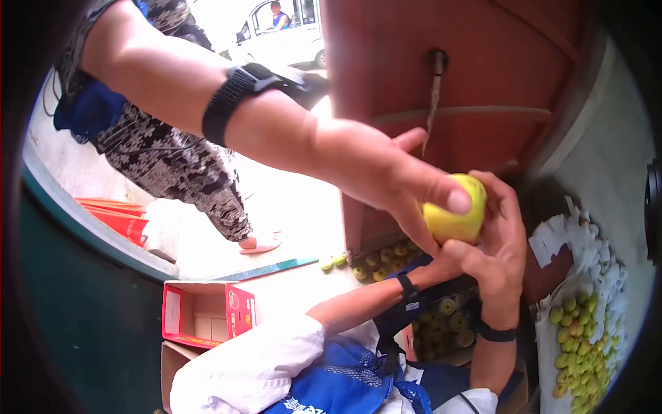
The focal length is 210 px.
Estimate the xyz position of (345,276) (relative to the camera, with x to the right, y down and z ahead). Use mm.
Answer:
(26, 296, 942)

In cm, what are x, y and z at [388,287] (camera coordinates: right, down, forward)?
(9.5, 14.9, 39.4)

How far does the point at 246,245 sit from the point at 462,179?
101.5cm

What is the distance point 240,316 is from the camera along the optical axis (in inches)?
27.81

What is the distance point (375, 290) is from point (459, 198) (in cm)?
32.2

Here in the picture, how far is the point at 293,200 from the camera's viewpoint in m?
1.14

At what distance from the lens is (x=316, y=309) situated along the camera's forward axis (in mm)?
377

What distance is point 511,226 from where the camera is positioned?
15.6cm

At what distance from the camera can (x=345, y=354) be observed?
336mm

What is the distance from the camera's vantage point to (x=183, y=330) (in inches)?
28.02

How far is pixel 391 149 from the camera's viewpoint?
0.405 ft

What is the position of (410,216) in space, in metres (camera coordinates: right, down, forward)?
(0.058, 0.004, 0.169)

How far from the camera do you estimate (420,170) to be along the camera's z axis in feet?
0.39

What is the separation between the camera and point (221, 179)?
498 millimetres
